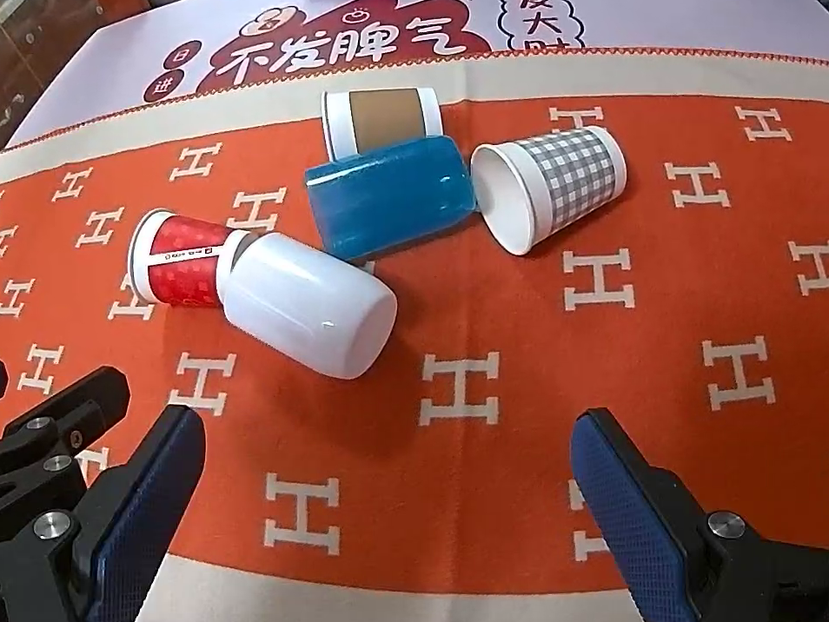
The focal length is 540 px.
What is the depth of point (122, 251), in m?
0.44
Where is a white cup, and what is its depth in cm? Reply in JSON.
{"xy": [328, 314], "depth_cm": 29.6}
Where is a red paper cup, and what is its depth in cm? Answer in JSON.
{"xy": [182, 259], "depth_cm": 33.7}
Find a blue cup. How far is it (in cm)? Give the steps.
Position in the image: (390, 196)
Edges: (315, 219), (467, 174)
Size in pixels = √((467 - 315)² + (219 - 174)²) = 159 px
Physical size ≈ 10.3 cm
Distance from the camera = focal length · physical size / size in pixels = 540 · 10.3 / 159 = 35.0 cm
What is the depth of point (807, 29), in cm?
43.2
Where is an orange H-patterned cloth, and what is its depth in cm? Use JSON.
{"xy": [786, 306], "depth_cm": 28.3}
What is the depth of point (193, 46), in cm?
64.0
